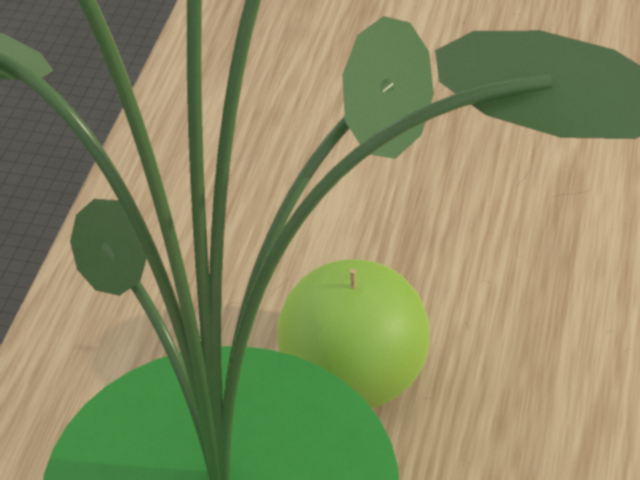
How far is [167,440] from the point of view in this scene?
1.628 ft

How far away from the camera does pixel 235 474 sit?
19.12 inches

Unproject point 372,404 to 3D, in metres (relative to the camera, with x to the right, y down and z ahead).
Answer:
(0.023, 0.072, 0.619)

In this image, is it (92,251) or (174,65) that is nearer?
(92,251)

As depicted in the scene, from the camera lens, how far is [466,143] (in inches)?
30.25

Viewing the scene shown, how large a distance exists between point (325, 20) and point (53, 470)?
42.8 centimetres

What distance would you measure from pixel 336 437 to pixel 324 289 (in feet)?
0.412

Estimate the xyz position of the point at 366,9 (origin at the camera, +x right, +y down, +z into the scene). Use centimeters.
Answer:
(2.8, -14.0, 85.5)

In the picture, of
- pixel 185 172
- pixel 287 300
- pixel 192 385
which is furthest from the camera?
pixel 185 172

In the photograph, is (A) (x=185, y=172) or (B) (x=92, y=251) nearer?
(B) (x=92, y=251)

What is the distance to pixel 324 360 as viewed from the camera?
1.978ft

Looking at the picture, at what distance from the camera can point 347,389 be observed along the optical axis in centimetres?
51.1

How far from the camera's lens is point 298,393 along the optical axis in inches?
20.07

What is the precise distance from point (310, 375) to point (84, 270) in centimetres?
9.1

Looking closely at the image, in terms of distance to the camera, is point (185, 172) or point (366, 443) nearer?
point (366, 443)

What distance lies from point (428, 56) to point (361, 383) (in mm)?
190

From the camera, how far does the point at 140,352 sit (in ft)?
2.195

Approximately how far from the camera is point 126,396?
51.0 cm

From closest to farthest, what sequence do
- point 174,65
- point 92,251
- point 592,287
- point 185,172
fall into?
point 92,251 < point 592,287 < point 185,172 < point 174,65

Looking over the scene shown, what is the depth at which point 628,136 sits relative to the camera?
353 mm

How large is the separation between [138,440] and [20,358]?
18.9 centimetres

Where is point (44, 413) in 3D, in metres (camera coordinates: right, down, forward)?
(-0.126, 0.079, 0.645)
